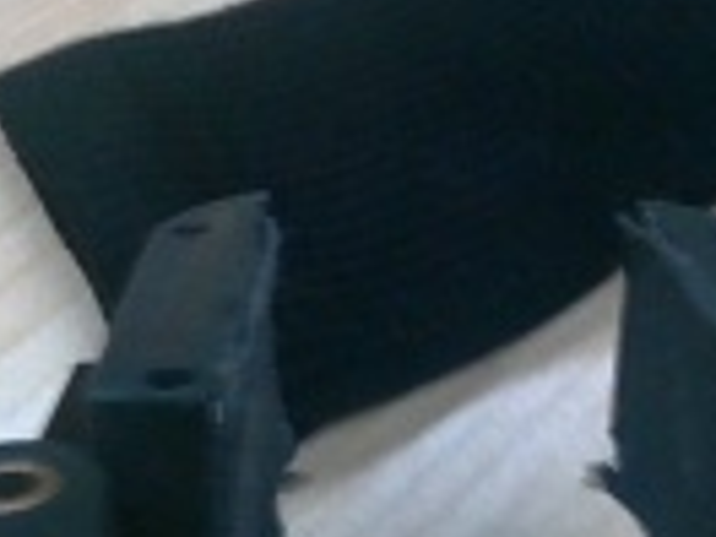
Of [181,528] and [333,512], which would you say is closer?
[181,528]

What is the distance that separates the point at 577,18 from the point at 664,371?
92 mm

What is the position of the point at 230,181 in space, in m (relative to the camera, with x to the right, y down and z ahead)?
(-0.017, -0.012, 0.158)

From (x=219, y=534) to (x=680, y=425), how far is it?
0.122ft

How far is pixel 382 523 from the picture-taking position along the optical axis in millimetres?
140

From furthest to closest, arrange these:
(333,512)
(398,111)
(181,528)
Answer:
(398,111) → (333,512) → (181,528)

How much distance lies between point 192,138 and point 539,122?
0.05 m

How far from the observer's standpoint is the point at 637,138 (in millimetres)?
161

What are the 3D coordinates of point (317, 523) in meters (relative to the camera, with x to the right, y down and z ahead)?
(-0.005, 0.030, 0.140)

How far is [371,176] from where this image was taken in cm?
15.5

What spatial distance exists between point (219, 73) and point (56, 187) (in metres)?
0.03

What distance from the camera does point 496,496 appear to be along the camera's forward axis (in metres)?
0.14

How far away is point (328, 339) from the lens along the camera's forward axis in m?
0.14

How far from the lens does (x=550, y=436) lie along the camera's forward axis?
146mm

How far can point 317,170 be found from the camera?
0.16 m

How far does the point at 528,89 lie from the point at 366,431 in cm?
5.5

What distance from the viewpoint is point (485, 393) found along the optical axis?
0.14 meters

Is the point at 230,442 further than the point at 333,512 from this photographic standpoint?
No

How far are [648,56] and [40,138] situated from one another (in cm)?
8.7

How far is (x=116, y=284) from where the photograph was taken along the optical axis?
0.15 m

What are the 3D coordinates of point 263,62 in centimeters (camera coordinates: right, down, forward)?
(-1.4, -3.0, 17.0)

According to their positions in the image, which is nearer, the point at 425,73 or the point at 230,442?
the point at 230,442

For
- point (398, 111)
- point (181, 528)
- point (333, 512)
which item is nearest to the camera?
point (181, 528)
